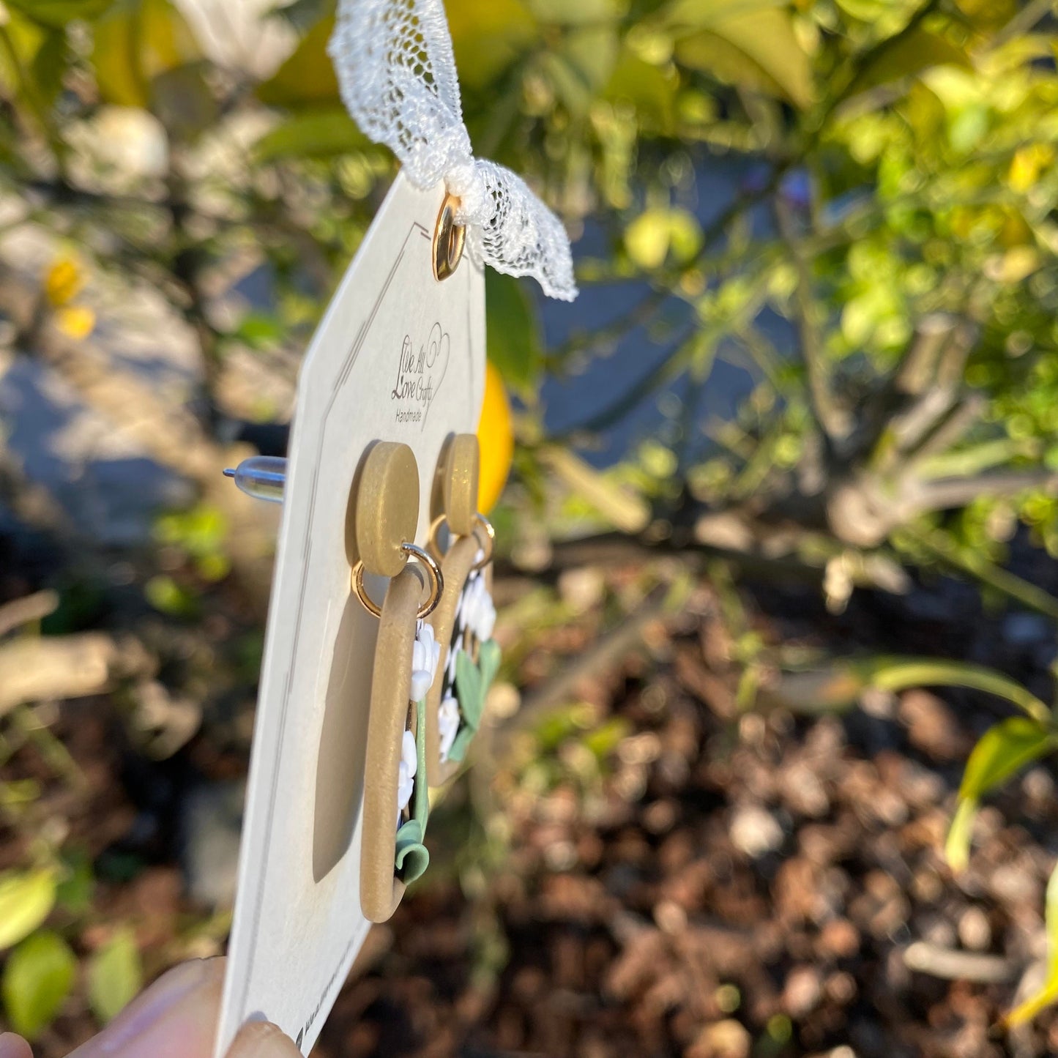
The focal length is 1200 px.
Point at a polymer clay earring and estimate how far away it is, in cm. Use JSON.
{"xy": [397, 674], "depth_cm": 12.5}
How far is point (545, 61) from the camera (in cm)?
18.5
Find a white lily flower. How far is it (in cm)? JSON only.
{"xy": [406, 772], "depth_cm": 13.4}
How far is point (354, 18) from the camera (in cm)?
11.9
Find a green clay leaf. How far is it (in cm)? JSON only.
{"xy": [468, 690], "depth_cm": 16.4}
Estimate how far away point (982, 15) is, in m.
0.227
